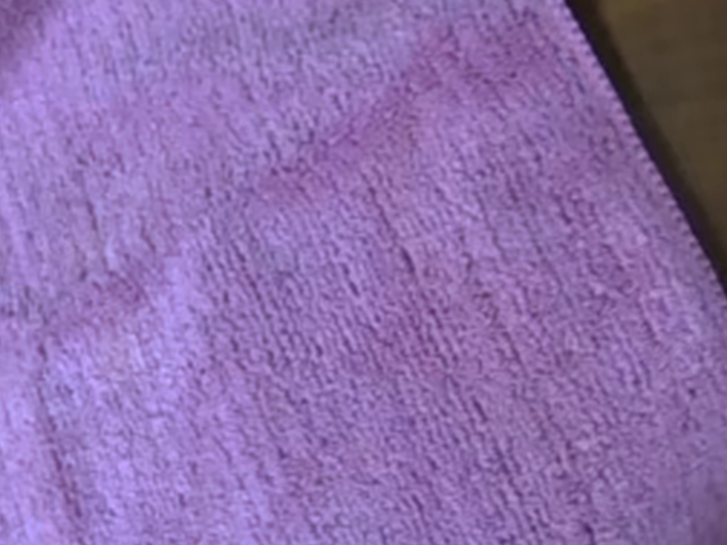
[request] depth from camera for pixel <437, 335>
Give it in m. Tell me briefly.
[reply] Its depth is about 0.207 meters.
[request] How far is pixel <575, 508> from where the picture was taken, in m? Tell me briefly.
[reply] The camera is 0.188 meters from pixel <575, 508>.
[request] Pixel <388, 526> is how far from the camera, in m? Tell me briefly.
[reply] Around 0.206 meters.
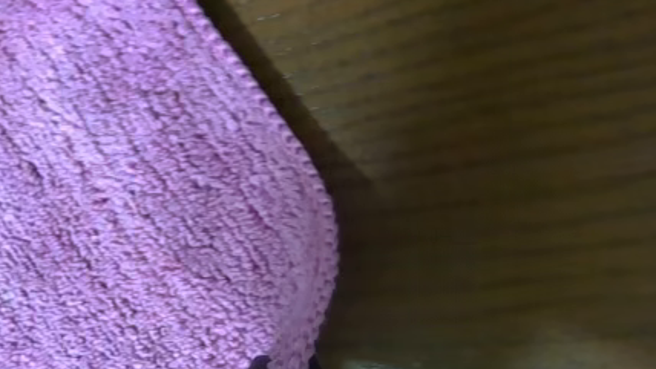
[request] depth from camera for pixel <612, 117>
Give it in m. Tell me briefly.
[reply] Its depth is about 0.084 meters.
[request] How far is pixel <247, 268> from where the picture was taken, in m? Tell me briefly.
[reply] The camera is 0.098 meters from pixel <247, 268>.
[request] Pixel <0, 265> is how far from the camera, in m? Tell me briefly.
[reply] Around 0.113 meters.
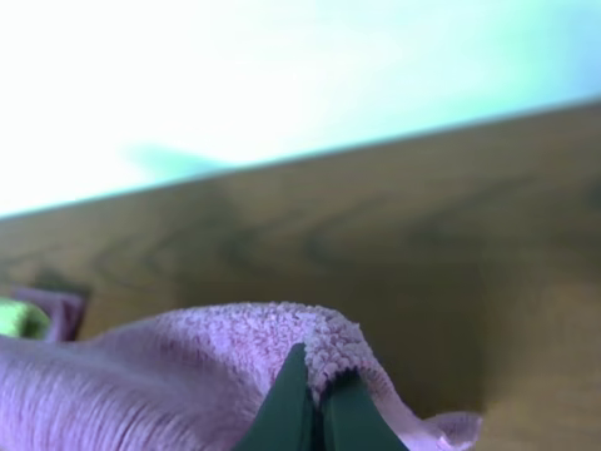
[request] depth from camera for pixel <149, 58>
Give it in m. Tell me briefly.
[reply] Its depth is about 0.382 meters.
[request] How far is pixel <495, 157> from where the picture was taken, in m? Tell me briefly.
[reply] The camera is 0.343 meters from pixel <495, 157>.
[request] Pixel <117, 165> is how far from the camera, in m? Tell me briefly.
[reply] Around 0.536 meters.
